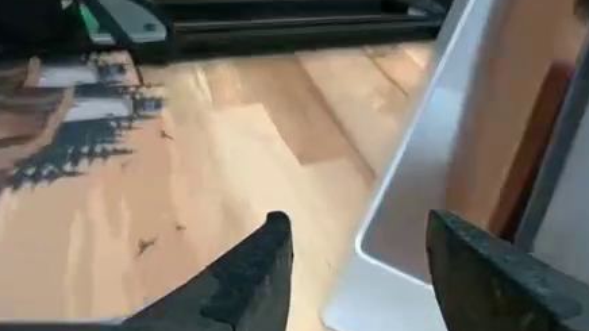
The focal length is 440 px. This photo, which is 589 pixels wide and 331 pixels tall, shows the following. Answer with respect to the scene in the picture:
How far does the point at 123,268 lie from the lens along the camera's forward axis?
21.3cm

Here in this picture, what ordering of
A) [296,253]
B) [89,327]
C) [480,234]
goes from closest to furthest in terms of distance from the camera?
[89,327], [480,234], [296,253]

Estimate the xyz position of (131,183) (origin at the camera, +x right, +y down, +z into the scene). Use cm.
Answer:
(-8.9, 0.9, 24.6)

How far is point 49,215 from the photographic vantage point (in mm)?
221

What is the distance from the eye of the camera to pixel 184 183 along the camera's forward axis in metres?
0.25

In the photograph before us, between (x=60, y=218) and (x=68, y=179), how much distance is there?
0.02 m

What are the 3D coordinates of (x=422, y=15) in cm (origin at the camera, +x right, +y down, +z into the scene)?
(13.2, -15.5, 44.0)

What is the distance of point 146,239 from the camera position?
22.5 centimetres

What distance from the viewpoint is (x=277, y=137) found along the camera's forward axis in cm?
29.6

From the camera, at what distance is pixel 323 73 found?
0.36 m

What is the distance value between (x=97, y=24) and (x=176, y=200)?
142 millimetres

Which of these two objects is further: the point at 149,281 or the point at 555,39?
the point at 149,281

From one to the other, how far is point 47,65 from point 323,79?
0.19m

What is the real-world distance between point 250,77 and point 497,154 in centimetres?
21.6

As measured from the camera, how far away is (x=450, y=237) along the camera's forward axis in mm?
89

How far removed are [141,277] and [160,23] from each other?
185 mm

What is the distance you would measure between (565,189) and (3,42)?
31.0cm

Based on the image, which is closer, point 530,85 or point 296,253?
point 530,85

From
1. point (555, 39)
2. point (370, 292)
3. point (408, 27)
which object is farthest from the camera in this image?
point (408, 27)

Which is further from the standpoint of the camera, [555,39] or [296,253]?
[296,253]

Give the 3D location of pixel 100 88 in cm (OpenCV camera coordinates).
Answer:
(-12.4, -5.0, 28.7)

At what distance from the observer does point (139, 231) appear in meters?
0.23

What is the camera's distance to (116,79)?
29.7 centimetres
